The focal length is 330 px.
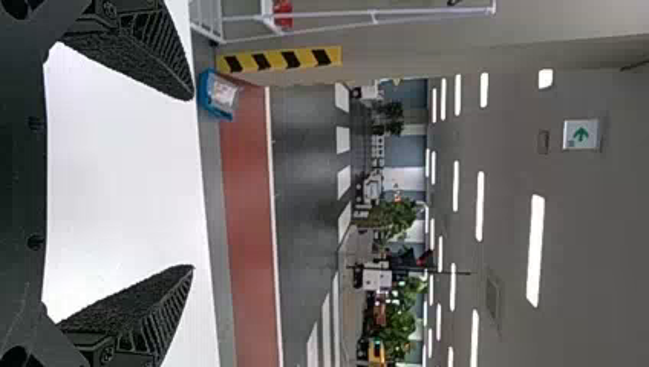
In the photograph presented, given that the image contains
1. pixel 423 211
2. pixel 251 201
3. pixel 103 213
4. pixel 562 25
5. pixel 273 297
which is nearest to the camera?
pixel 103 213

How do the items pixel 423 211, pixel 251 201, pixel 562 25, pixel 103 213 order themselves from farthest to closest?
pixel 423 211 > pixel 251 201 > pixel 562 25 > pixel 103 213

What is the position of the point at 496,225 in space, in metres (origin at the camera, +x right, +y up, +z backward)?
(2.719, -0.688, -5.215)

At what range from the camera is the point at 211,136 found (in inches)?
83.06

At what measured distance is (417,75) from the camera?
251.0 centimetres

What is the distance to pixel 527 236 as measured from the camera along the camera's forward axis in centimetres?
404.5

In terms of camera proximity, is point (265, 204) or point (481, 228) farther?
point (481, 228)

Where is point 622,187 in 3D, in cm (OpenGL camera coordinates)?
(214.3, -3.7, -236.3)

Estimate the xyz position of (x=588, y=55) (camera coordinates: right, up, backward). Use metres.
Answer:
(1.601, 0.768, -1.990)

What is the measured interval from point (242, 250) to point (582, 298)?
2.924 meters

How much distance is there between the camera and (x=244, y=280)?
256.9 cm

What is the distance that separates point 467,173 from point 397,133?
436.9 centimetres

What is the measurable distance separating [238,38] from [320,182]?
3.369m

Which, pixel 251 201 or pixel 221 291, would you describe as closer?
pixel 221 291

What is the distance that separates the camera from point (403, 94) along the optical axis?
440.78 inches

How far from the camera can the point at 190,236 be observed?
0.497 meters

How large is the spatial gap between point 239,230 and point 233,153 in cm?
58.2

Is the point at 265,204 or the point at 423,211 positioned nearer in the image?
the point at 265,204

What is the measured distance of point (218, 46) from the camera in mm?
2058

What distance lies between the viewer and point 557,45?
1773mm

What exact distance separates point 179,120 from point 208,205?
1707mm

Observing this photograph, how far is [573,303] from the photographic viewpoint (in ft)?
9.805

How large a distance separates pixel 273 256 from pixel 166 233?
9.259 feet
